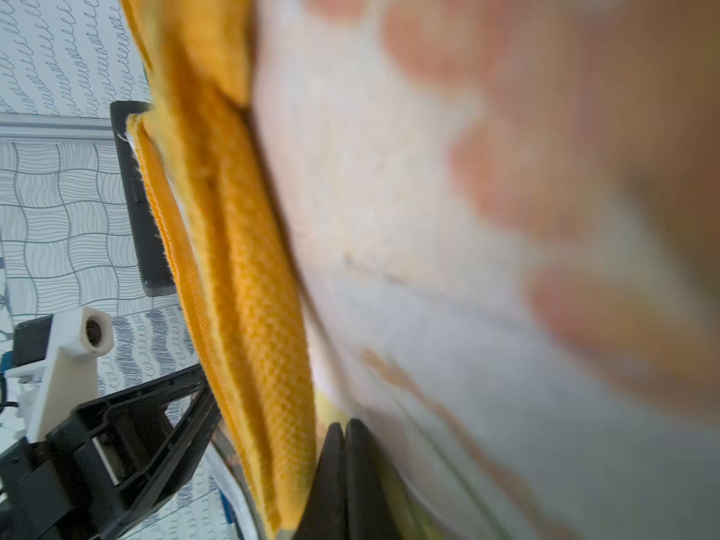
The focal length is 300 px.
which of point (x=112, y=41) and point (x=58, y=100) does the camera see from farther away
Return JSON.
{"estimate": "point (x=58, y=100)"}
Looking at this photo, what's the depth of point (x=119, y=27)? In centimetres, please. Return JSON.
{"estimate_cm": 37.9}
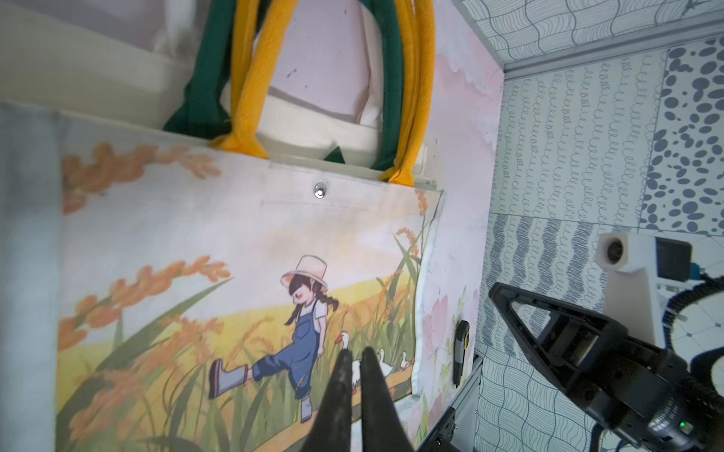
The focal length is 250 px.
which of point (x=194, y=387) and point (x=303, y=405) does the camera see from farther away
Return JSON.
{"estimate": "point (x=303, y=405)"}
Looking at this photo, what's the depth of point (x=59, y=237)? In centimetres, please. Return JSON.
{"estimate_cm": 9.8}
